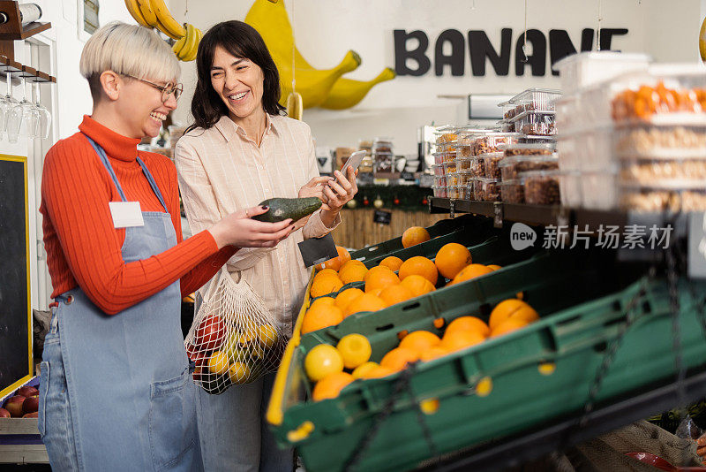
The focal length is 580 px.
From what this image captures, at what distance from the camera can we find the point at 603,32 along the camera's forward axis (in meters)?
7.33

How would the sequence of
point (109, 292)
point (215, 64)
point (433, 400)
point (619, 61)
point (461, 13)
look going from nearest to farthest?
point (433, 400) < point (619, 61) < point (109, 292) < point (215, 64) < point (461, 13)

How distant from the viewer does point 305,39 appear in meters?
7.23

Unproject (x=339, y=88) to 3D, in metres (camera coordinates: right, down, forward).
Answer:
(-0.16, -1.76, 6.98)

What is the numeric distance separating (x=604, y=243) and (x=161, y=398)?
1152 millimetres

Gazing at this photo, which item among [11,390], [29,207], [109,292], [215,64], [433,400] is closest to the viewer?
[433,400]

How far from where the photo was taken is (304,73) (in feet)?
22.1

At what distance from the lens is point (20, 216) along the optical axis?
350 centimetres

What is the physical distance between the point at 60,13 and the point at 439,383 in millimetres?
4532

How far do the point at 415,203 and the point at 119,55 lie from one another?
12.2 ft

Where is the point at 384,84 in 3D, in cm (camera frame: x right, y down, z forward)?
(39, -190, 733)

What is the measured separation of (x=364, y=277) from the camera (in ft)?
6.47

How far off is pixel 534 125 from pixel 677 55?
6257 mm

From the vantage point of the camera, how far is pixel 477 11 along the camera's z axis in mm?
7168

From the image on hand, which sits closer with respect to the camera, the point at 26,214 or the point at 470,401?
the point at 470,401

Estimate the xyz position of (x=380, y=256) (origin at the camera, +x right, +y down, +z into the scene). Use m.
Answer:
(0.10, 0.08, 2.19)

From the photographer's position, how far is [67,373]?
1408mm

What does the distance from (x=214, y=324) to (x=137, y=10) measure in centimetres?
302

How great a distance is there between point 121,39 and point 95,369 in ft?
2.64

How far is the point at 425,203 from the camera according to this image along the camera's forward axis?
4.93 metres

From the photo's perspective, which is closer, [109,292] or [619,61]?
[619,61]

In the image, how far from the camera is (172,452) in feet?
5.13
